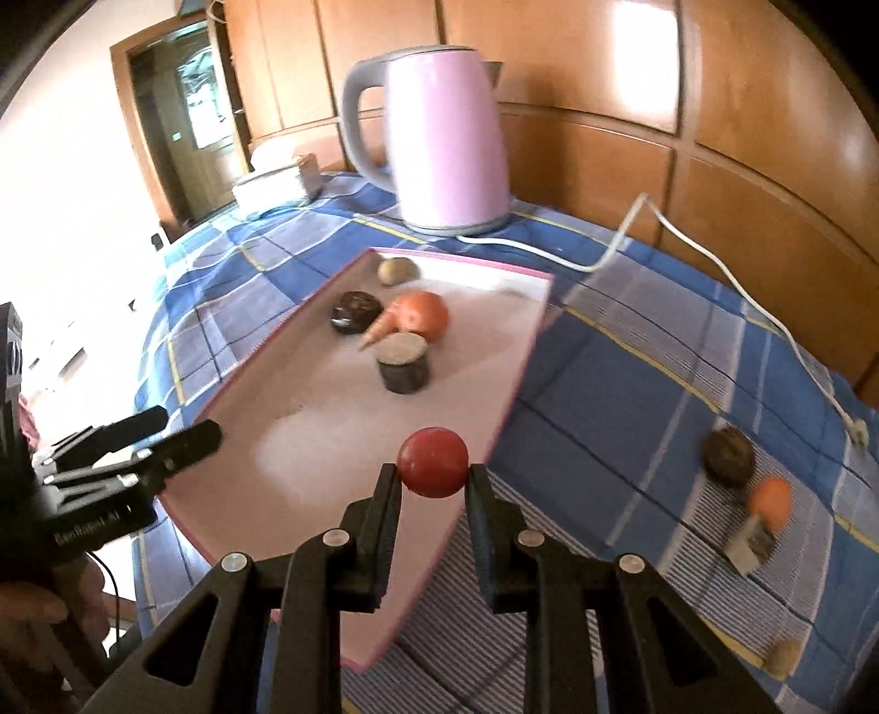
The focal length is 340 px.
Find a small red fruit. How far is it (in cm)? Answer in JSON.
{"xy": [432, 459], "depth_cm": 10.9}
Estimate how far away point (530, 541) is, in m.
0.075
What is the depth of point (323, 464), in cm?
19.7
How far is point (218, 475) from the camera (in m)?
0.195
